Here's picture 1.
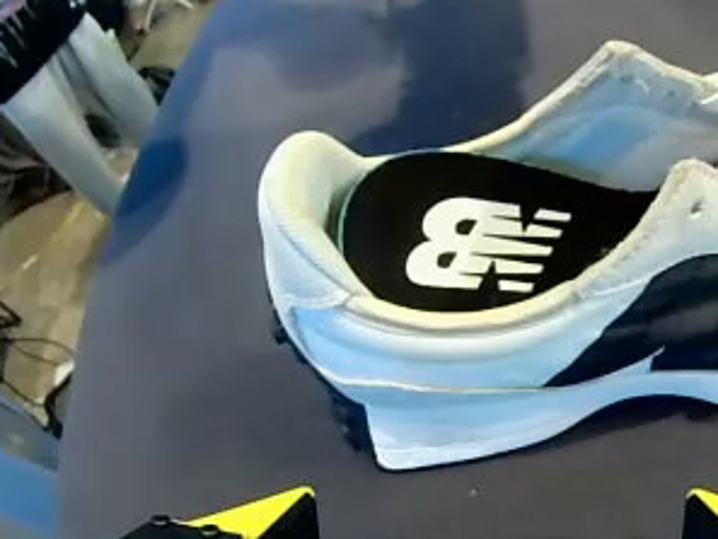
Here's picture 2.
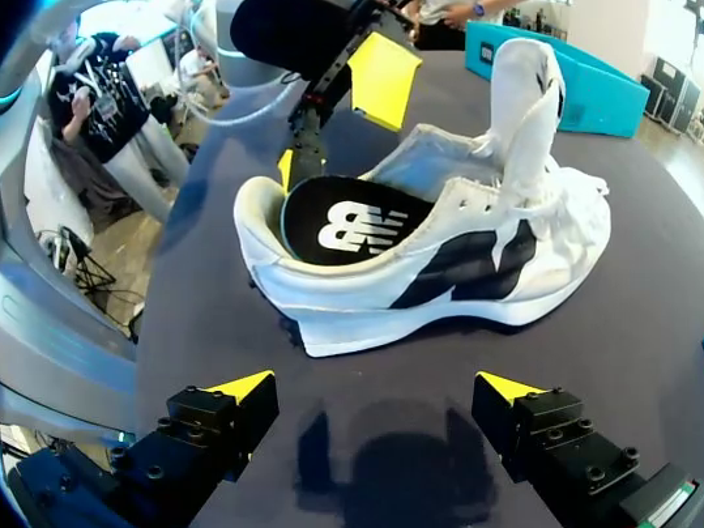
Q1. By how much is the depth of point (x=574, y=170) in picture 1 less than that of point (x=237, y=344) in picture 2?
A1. 5.3cm.

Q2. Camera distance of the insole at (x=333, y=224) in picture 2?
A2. 15.7cm.

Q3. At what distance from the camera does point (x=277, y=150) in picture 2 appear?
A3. 38.1cm.

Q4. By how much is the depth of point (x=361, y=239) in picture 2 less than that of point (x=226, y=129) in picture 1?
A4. 24.2cm.

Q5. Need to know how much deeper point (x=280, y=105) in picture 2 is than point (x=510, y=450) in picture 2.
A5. 44.3cm.

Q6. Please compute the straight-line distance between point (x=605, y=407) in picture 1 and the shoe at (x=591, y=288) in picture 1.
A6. 9.1cm.

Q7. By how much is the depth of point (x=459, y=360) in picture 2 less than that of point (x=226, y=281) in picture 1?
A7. 11.4cm.

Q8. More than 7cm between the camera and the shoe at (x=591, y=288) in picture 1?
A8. Yep.

